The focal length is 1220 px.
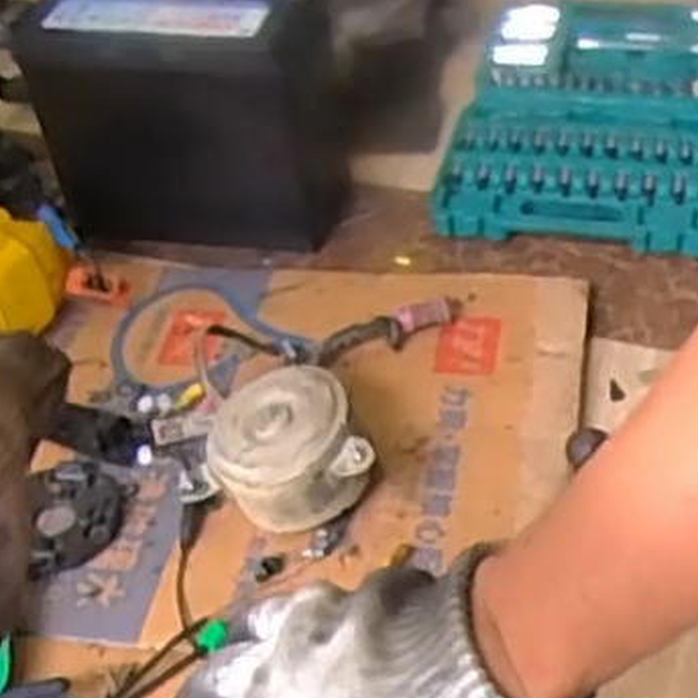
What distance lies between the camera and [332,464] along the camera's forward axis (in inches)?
30.48

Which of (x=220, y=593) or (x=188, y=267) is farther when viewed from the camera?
(x=188, y=267)

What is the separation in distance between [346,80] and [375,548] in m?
0.548

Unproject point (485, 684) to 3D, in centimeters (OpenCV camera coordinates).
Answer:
(4.3, 10.6, 38.4)

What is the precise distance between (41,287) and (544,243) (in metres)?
0.414

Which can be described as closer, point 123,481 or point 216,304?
point 123,481

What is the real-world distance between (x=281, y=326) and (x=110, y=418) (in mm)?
162

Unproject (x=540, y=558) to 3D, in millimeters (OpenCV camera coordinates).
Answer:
(62, 67, 390)

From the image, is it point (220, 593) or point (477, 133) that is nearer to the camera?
point (220, 593)

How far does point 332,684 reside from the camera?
1.309 feet

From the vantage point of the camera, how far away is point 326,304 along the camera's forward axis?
0.988 meters

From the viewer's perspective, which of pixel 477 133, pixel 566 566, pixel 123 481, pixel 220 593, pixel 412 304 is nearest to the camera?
pixel 566 566

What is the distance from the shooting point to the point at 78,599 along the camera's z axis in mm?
799

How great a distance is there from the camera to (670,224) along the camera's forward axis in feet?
3.300

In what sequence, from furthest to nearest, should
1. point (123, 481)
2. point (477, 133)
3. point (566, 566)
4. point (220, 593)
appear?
point (477, 133)
point (123, 481)
point (220, 593)
point (566, 566)

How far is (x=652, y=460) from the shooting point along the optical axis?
364 millimetres

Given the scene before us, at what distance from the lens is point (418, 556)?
2.602ft

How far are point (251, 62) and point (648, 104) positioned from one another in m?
0.430

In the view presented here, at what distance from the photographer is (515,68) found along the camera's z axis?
124.7 cm

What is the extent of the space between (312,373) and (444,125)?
52.9 cm

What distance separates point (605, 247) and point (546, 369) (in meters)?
0.169

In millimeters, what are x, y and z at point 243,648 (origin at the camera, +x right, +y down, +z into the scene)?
(-38, 109, 449)

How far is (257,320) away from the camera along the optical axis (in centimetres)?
98.2
